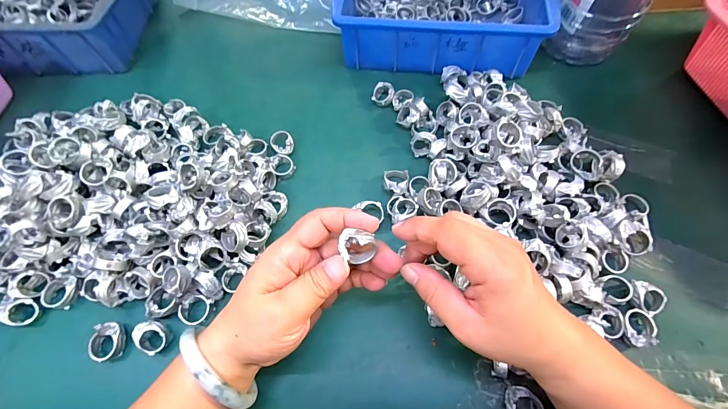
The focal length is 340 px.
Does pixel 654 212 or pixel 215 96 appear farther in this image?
pixel 215 96

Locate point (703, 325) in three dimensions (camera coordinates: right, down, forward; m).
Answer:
(0.279, 0.100, 0.277)

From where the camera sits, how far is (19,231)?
0.289m

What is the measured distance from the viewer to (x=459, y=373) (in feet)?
0.888

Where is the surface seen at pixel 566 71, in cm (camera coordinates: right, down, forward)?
(24.7, -16.3, 41.3)

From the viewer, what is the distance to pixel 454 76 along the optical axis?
0.396 meters

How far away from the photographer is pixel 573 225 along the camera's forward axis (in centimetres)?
30.0

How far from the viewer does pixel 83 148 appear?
0.325 metres

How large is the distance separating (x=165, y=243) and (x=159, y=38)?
1.065 ft

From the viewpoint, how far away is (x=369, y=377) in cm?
27.1

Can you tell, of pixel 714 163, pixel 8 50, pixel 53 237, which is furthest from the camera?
pixel 8 50

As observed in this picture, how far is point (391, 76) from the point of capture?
16.50 inches

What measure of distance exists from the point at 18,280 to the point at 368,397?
0.320 metres

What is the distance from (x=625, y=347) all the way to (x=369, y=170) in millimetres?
271

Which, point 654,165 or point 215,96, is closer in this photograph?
point 654,165

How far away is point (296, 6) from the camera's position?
43.0 centimetres

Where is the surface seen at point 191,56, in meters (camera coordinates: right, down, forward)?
(-0.229, -0.197, 0.448)

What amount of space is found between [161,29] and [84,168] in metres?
0.263

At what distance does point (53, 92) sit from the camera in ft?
1.422

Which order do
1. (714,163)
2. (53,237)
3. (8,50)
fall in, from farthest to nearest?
(8,50) → (714,163) → (53,237)

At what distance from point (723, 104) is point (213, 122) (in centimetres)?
55.9

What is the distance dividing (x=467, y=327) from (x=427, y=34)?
12.27 inches

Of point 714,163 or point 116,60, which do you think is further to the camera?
point 116,60
